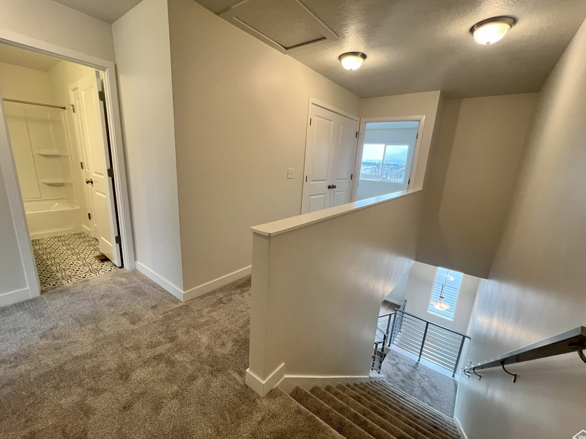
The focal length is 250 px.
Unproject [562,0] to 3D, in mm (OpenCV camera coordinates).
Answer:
(1724, -1403, 1628)

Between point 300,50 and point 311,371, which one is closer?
point 311,371

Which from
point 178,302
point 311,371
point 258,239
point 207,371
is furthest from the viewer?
point 178,302

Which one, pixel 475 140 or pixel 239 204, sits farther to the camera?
pixel 475 140

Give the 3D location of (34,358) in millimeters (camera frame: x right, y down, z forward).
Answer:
(-1605, 866, 1481)

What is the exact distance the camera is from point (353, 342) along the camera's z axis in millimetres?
2496

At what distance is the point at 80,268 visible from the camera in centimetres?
267

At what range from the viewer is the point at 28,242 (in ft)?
6.54

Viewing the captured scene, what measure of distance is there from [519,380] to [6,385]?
2853 millimetres

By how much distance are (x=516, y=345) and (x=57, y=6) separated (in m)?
4.22

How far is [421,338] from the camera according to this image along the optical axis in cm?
624

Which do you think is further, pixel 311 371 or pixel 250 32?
pixel 250 32

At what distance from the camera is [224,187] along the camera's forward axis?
2294 mm

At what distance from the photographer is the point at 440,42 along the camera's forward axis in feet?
7.30

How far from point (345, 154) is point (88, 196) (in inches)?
148

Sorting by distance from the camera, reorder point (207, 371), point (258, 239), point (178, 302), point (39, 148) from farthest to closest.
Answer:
point (39, 148) > point (178, 302) > point (207, 371) > point (258, 239)

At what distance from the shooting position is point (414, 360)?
5.56 meters

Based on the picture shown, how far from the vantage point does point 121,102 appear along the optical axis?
7.58 feet

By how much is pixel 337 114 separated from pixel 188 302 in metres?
3.16

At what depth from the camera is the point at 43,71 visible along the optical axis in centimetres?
352

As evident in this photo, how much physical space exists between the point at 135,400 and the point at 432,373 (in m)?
5.81

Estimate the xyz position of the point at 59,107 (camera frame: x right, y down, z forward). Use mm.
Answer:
(-3401, -1625, 3535)

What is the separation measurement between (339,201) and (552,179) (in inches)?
105
